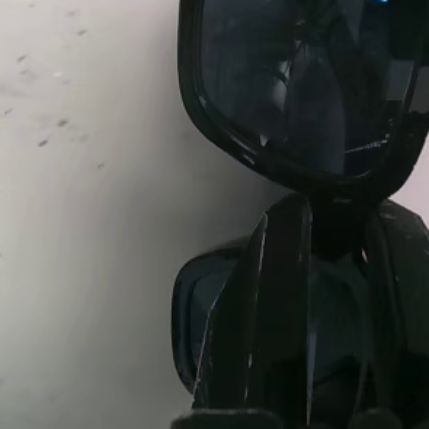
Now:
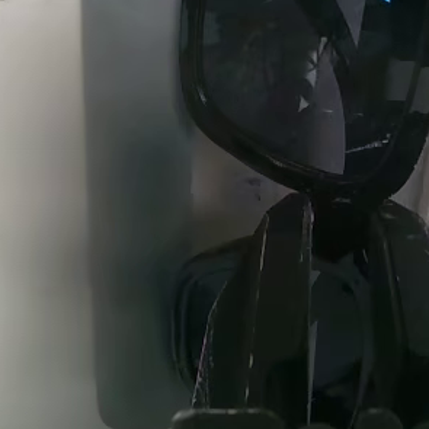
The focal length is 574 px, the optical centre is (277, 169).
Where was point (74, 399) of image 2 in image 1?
hidden
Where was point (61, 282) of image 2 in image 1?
[252, 217]
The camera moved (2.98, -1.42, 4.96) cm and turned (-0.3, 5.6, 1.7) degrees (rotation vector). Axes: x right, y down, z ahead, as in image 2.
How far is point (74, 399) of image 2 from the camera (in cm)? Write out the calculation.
Match in image 1: hidden, so can't triangulate
Depth ≈ 16.6 cm
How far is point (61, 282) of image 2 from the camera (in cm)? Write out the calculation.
Match in image 1: (252, 217)
Lens distortion: small
Corrected for the turn = (252, 217) rotated by (0.3, -5.6, -1.7) degrees = (197, 216)
Disparity in x = 197 − 61 = 136 px
Pixels from centre = 197 − 277 = -80 px
Depth = (focal length × move right − pixels from centre × move ahead) / disparity = (574 × 2.98 − (-80) × 4.96) / 136 = (1710.52 − (-396.8)) / 136 = 2107.32 / 136 = 15.5 cm
